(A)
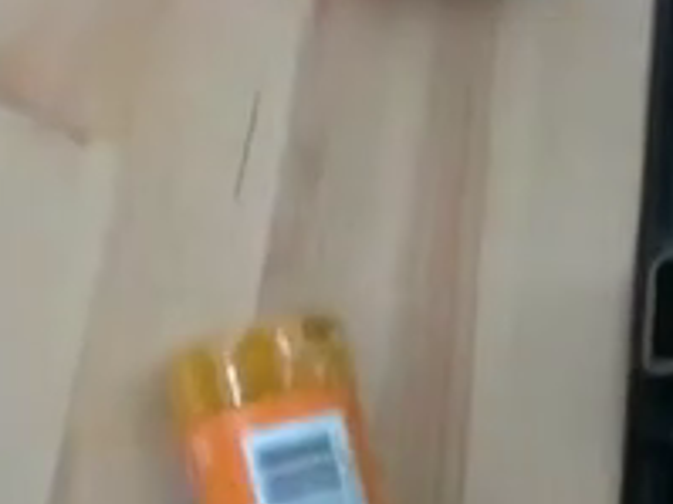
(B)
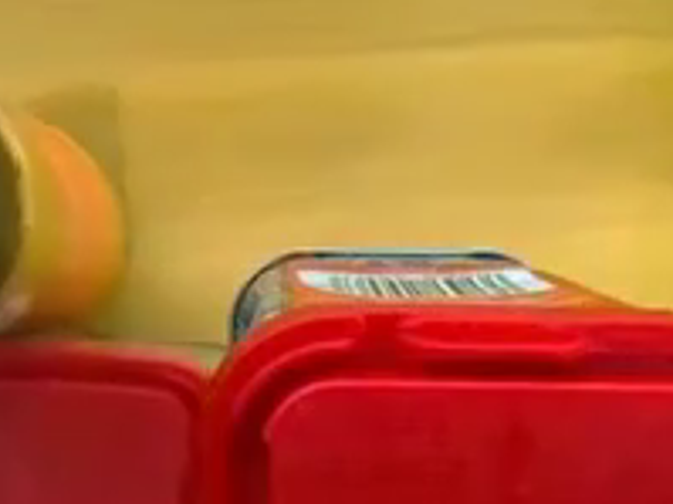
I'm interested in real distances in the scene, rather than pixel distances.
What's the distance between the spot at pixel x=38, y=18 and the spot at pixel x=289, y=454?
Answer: 20.3 centimeters
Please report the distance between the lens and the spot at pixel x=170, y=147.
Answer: 25.7 centimeters
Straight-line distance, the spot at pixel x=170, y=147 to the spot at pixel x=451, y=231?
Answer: 6.8 centimeters
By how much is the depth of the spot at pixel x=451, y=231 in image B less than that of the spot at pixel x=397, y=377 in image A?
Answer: 7.1 centimeters
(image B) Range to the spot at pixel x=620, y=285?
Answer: 25.6 centimeters
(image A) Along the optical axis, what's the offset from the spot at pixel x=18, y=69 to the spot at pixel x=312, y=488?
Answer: -4.2 centimeters
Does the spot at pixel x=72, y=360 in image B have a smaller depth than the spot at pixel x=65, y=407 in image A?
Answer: yes
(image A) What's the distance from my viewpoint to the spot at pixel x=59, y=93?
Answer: 30.0 centimeters
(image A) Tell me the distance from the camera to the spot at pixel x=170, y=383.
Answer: 27.0 centimeters
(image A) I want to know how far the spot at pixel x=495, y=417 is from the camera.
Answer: 34.2 centimeters
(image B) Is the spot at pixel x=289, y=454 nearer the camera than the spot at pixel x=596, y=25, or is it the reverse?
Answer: the spot at pixel x=289, y=454
